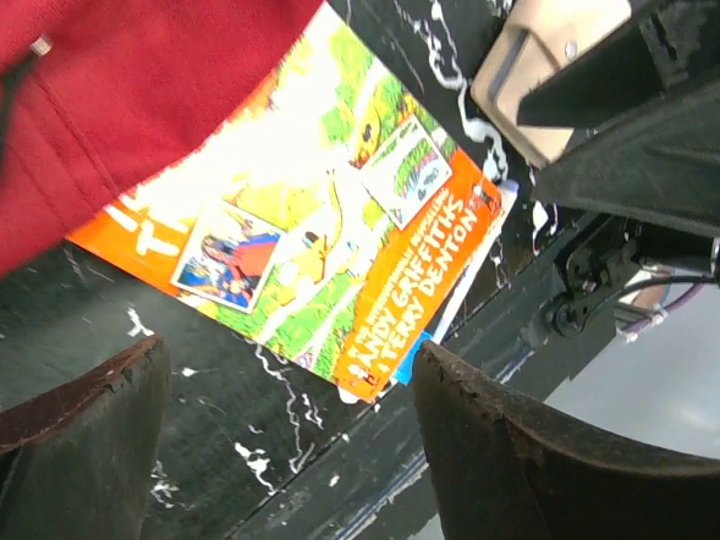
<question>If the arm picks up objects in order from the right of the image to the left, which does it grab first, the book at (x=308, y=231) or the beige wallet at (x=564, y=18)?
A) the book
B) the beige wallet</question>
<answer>B</answer>
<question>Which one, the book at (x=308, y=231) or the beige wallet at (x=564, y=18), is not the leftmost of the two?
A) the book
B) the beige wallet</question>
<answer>B</answer>
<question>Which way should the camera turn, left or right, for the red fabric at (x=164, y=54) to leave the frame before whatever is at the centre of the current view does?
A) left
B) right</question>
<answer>B</answer>
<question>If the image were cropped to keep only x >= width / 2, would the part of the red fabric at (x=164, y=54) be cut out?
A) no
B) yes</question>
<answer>B</answer>
